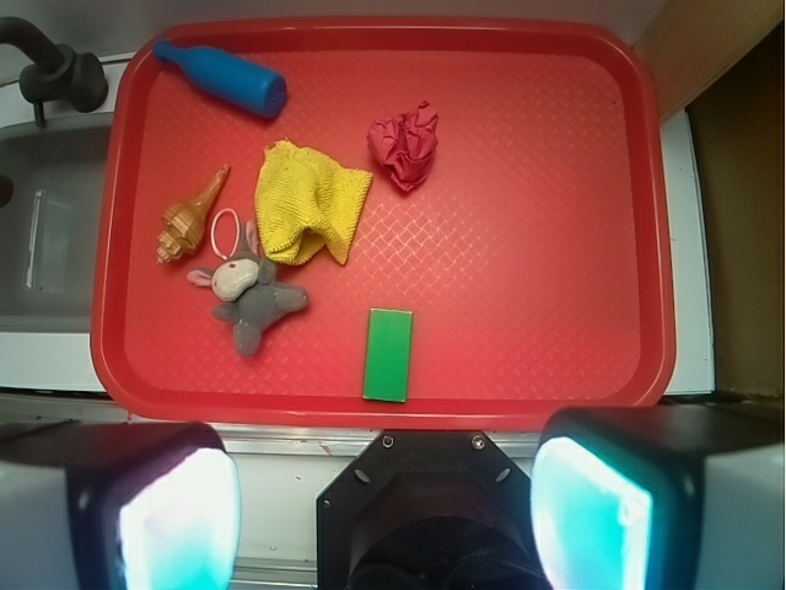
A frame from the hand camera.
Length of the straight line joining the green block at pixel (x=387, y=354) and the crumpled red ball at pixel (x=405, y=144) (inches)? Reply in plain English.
Straight-line distance, the green block to the crumpled red ball: 6 inches.

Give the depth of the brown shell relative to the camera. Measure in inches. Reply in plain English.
The picture puts the brown shell at a depth of 11 inches.

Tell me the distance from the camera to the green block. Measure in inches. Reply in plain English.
The depth of the green block is 11 inches.

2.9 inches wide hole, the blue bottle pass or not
Yes

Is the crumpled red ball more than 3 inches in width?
No

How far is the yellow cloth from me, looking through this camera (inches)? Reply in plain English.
Seen from the camera, the yellow cloth lies at a depth of 10 inches.

